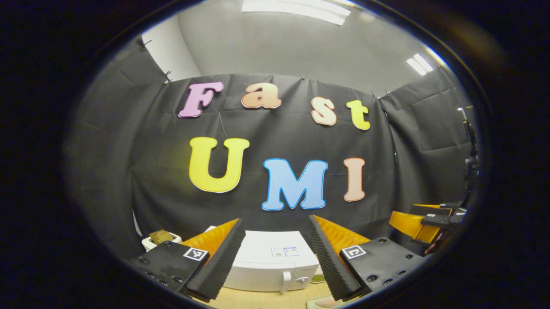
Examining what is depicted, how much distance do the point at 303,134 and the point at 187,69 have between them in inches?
95.56

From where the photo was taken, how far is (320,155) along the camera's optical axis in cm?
77.9

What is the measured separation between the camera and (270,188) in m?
0.70

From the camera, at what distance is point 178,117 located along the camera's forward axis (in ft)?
2.37

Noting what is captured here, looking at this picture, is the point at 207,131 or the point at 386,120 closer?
the point at 207,131

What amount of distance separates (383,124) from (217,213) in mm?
1451

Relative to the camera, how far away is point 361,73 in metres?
1.66

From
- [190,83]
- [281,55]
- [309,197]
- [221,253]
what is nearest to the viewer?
[221,253]

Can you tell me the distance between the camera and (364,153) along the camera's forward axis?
81.4 cm

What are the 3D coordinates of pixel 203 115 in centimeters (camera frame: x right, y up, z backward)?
(-46.0, 30.8, -76.0)

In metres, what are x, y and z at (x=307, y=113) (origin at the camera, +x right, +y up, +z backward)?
(0.214, 0.333, -0.857)

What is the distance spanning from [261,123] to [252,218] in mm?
612

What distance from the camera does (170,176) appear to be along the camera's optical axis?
0.62 meters

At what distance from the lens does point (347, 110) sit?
0.93m

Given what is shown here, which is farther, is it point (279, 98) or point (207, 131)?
point (279, 98)

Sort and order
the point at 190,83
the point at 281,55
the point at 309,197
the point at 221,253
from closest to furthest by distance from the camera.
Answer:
the point at 221,253 < the point at 309,197 < the point at 190,83 < the point at 281,55

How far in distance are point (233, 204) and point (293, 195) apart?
321 millimetres

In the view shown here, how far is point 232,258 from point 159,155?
880 millimetres

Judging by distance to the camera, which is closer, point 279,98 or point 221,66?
point 279,98

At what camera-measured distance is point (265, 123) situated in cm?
79.5

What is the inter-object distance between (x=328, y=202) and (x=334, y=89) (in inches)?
41.82

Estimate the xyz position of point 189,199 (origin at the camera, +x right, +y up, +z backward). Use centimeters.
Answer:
(-46.9, -26.1, -61.4)

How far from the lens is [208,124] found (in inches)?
29.46
